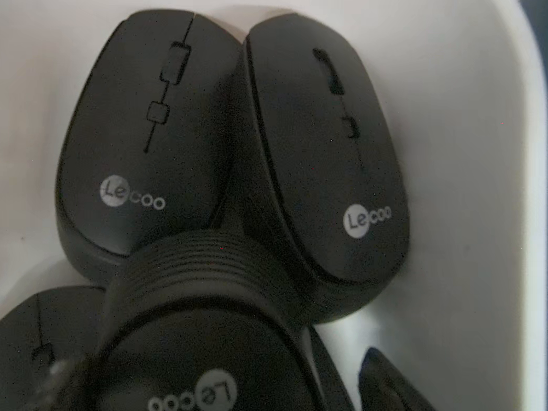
Question: How far should the end effector advance along its axis to be level with the white bin @ x=506, y=130?
Answer: 2.0 centimeters

Question: Find the gripper displacement, left-right and up-down in the camera view, that aligns it with the white bin @ x=506, y=130.
Answer: Right: 7.0 centimeters, then up: 5.6 centimeters

Question: Give the straight-line distance between the black mouse @ x=203, y=403 and the tool tip.
Answer: 2.1 centimeters

